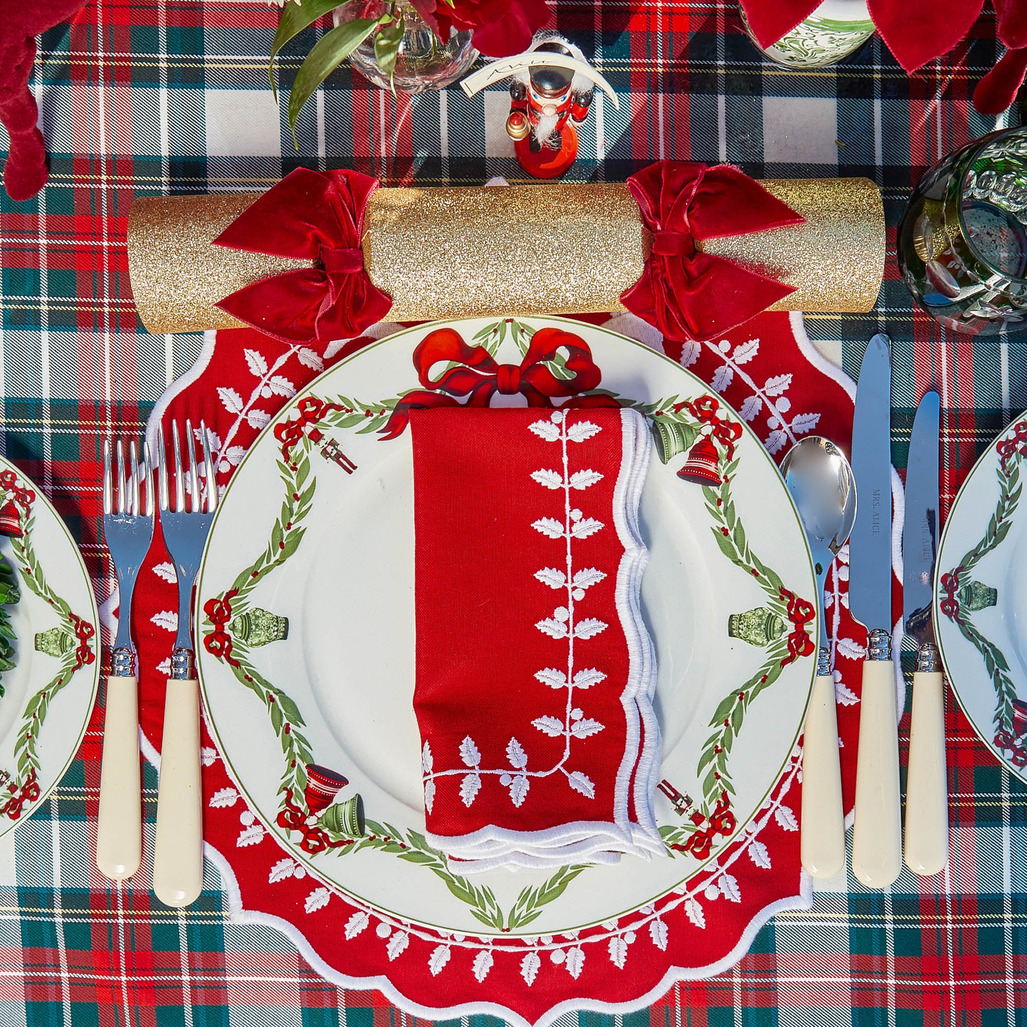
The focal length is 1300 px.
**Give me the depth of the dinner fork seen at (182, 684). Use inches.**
Roughly 22.4 inches

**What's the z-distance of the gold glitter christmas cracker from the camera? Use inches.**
Roughly 21.6 inches

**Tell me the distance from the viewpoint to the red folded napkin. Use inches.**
Roughly 22.0 inches

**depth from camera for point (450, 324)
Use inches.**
Roughly 22.4 inches

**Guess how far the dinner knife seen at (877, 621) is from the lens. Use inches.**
Roughly 22.7 inches

